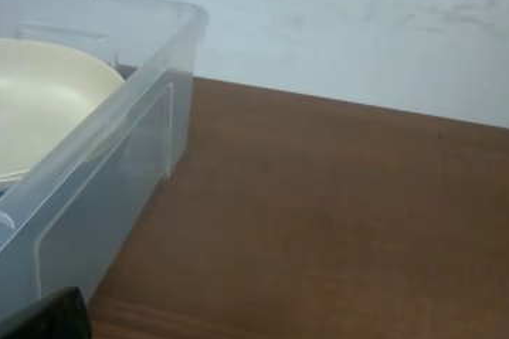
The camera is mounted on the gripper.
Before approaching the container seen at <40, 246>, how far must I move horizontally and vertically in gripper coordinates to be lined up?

left 11.5 cm / down 4.9 cm

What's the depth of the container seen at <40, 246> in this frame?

19.4 cm

